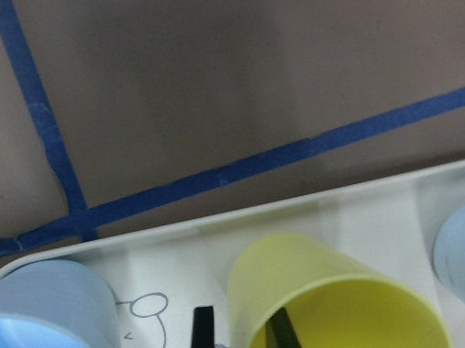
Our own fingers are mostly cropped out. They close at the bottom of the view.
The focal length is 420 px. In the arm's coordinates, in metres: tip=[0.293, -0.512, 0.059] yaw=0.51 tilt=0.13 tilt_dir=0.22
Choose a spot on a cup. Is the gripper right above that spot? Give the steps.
Cup: pixel (36, 334)
Spot straight below the gripper: (239, 333)
Error right in the picture: about -0.089 m
Error up in the picture: about -0.022 m
Picture right, in the arm's axes = (cos(yaw), sin(yaw)) = (cos(0.51), sin(0.51)) = (0.873, 0.488)
Picture up, in the arm's axes = (-sin(yaw), cos(yaw)) = (-0.488, 0.873)
Move = error right * picture right + error up * picture up = -0.089 * (0.873, 0.488) + (-0.022) * (-0.488, 0.873) = (-0.067, -0.063) m
Goal = tip + move = (0.293, -0.512) + (-0.067, -0.063) = (0.226, -0.575) m
Length of the move = sqrt((-0.067)^2 + (-0.063)^2) = 0.092 m
Lined up (within 0.02 m)? 0.092 >= 0.02, so no
